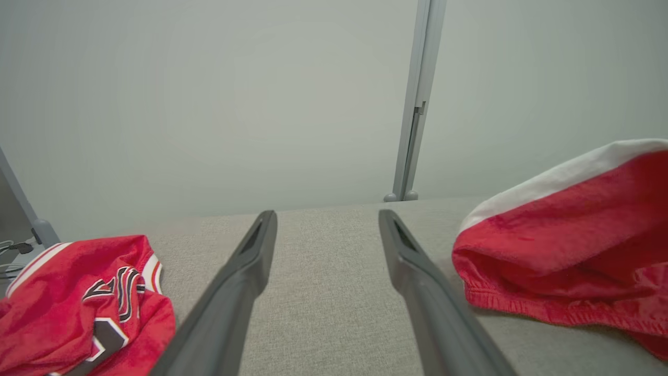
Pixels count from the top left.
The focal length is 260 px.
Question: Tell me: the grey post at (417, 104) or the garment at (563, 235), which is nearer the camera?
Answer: The garment

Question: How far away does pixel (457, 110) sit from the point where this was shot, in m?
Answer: 0.701 meters

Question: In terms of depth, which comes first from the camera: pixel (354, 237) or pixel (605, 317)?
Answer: Pixel (605, 317)

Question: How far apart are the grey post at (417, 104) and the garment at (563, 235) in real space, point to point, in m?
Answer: 0.551 meters

